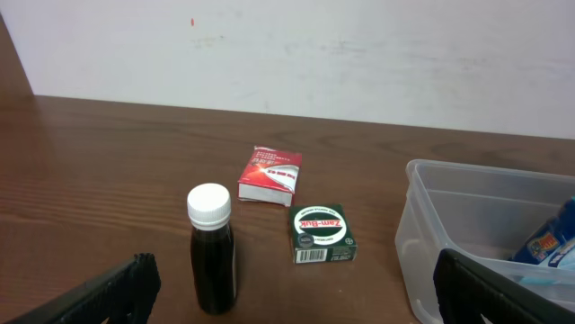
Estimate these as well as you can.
Q1. In the real world, how wide is the dark green Zam-Buk box, in cm? Leave out the unit.
A1. 6.1

Q2. How far does the camera sit from the bottle, in cm? Leave out the unit.
A2. 20.8

Q3. Give the depth of the blue packet relative to the camera. I need it in cm. Leave out the unit.
A3. 25.0

Q4. what is distance of the dark green Zam-Buk box to the camera
I need it in cm. Leave out the unit.
A4. 29.5

